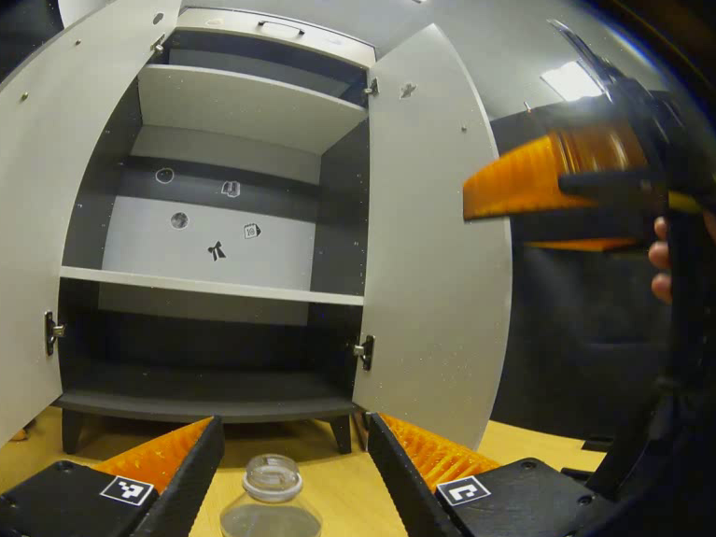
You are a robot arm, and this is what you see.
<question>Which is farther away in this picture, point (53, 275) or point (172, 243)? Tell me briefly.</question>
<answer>Point (172, 243).</answer>
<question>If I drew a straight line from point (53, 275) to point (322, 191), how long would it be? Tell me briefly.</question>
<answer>Close to 587 millimeters.</answer>
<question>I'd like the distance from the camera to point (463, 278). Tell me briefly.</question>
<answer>About 312 millimeters from the camera.</answer>
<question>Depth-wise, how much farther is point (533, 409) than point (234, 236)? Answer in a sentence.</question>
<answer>The gap is 239 millimeters.</answer>
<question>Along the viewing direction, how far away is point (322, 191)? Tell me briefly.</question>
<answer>About 687 millimeters.</answer>
